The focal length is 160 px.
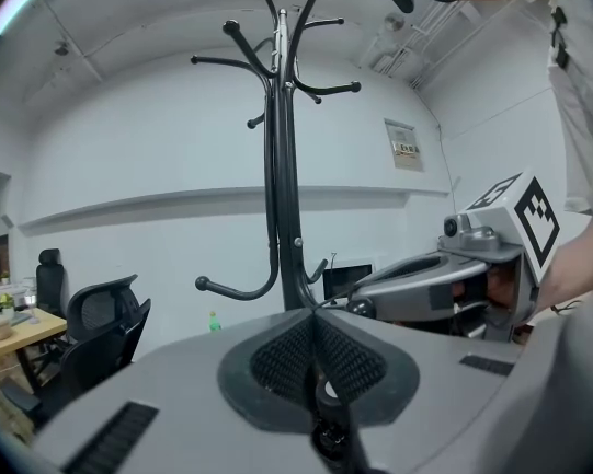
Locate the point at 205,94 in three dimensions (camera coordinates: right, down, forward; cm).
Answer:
(-78.3, -117.3, 102.3)

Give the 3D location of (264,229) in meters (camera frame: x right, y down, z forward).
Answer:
(-0.231, -0.055, 1.194)

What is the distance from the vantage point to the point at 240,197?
46.41 inches

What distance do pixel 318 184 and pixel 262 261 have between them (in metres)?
0.681

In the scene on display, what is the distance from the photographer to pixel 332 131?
117.9 centimetres

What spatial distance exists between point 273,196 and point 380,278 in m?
0.163

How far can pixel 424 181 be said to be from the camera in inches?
53.16

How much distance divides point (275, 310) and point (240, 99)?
65.96 inches

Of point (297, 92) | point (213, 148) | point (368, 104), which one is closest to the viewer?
point (213, 148)

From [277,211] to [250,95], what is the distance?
1465 millimetres

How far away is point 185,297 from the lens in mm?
1063

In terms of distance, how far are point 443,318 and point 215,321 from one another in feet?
3.384

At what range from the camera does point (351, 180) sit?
1.189 m

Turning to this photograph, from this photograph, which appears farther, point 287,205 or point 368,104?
point 368,104

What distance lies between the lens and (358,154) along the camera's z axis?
3.979ft

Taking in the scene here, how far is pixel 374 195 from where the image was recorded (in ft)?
4.430

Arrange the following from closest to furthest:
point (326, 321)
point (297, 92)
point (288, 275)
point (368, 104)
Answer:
point (326, 321) < point (288, 275) < point (297, 92) < point (368, 104)

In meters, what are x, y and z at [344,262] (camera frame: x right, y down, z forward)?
(0.246, 0.131, 0.822)

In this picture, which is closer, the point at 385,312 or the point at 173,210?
the point at 385,312

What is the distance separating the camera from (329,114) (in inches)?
46.56

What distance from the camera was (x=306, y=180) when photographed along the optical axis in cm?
112.7

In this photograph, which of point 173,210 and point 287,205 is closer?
point 287,205

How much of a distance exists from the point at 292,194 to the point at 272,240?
0.066 meters
